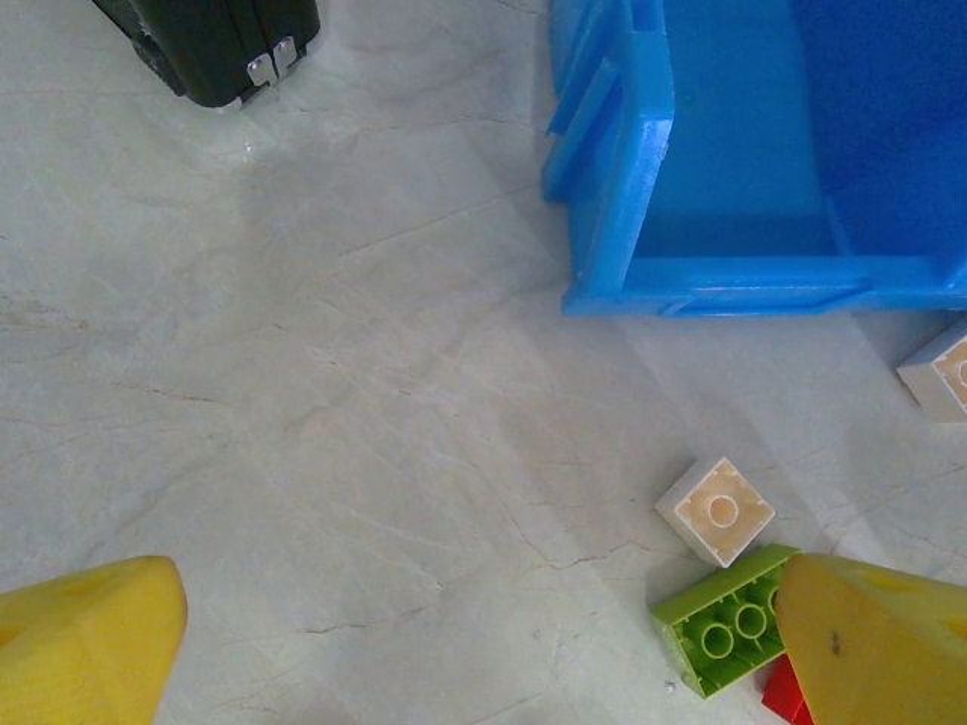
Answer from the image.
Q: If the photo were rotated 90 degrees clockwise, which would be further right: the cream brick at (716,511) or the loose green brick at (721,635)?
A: the cream brick
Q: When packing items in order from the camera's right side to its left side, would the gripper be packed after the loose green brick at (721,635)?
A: yes
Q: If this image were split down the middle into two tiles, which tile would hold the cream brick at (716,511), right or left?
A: right
